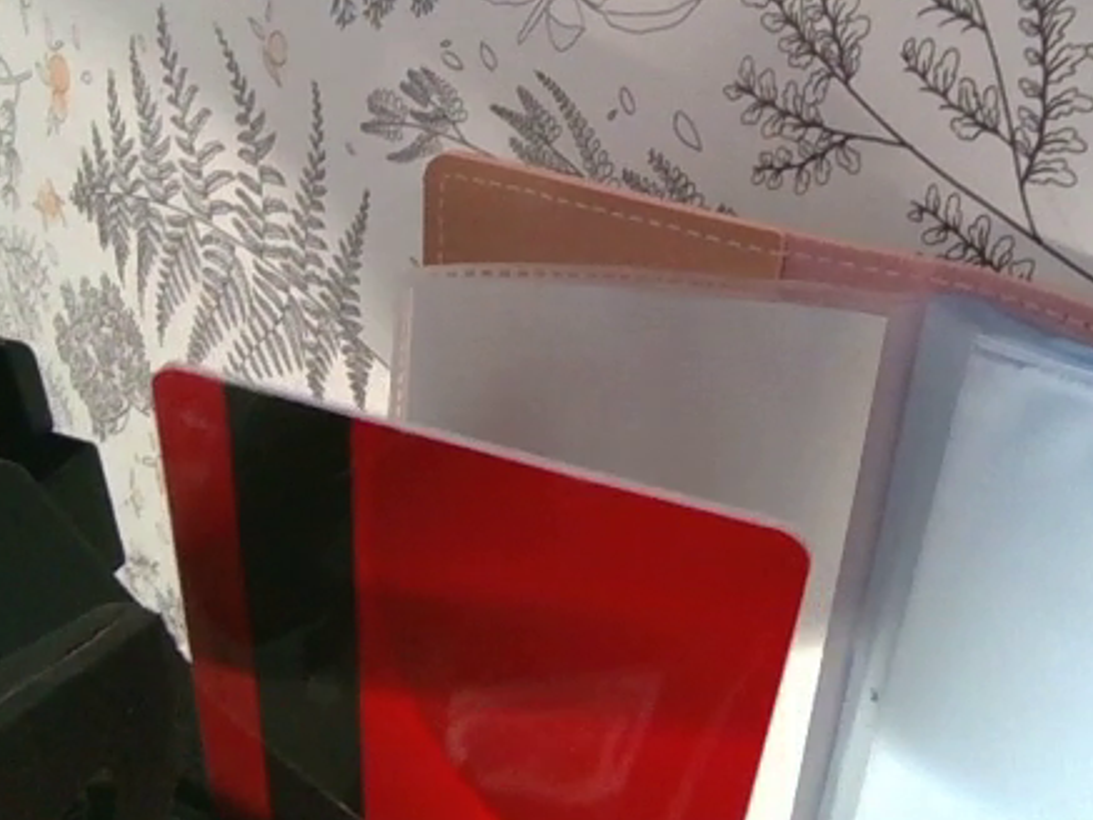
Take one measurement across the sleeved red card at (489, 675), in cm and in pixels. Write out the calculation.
Physical size ~ 5.5 cm
Edge pixels: (184, 598), (763, 744)
Size in pixels = sqrt((763 - 184)**2 + (744 - 598)**2) = 597 px
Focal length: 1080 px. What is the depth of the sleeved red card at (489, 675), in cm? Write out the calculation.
Depth = focal length * physical size / size in pixels = 1080 * 5.5 / 597 = 9.9 cm
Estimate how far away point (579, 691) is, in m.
0.093
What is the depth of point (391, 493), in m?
0.088
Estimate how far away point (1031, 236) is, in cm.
13.2
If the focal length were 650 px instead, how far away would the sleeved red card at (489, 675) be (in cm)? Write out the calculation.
Depth = focal length * physical size / size in pixels = 650 * 5.5 / 597 = 6.0 cm
